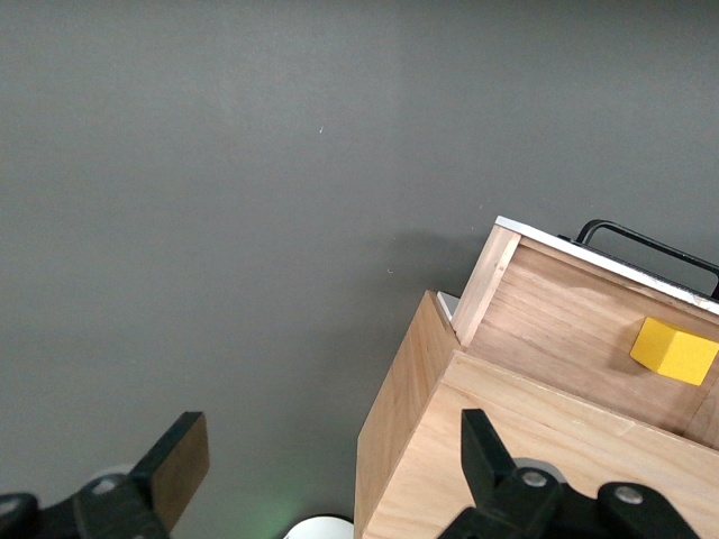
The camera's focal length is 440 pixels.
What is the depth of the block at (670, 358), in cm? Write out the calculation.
Real span: about 5.2 cm
Endpoints: (664, 376), (683, 329)
Span in the image = sqrt((683 - 664)^2 + (376 - 329)^2) = 51 px
Depth = focal length * real span / span in the image = 440 * 5.2 / 51 = 44.9 cm
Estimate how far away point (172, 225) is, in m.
0.58
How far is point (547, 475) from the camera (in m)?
0.11
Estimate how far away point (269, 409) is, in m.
0.65
